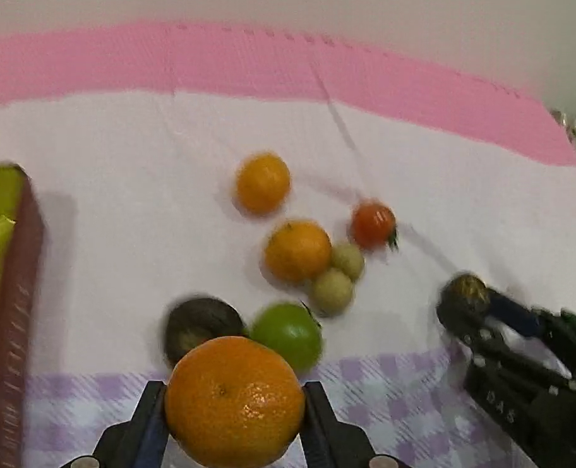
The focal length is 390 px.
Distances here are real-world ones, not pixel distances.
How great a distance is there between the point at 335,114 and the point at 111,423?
31.3 cm

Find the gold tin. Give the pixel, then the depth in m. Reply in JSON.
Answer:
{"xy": [11, 306], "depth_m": 0.147}

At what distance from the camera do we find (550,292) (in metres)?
0.29

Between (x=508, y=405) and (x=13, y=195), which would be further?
(x=13, y=195)

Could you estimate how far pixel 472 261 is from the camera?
283mm

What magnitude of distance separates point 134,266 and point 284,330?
3.79 inches

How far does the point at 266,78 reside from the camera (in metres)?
0.37

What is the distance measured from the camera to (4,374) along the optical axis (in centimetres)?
12.9

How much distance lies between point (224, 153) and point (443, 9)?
0.40 meters

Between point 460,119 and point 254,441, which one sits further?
point 460,119

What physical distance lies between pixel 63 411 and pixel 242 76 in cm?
33.1

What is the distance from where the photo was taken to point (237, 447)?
9.1 cm

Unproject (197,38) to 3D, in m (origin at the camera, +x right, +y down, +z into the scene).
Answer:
(-0.095, -0.229, 0.402)

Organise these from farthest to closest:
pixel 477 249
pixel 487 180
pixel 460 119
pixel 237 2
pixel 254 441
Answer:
pixel 460 119
pixel 237 2
pixel 487 180
pixel 477 249
pixel 254 441

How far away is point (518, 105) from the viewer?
1.744 feet

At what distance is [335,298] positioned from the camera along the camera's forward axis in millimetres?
213

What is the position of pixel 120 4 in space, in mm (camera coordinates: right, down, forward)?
(-178, -275, 367)

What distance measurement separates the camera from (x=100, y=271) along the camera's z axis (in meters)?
0.20
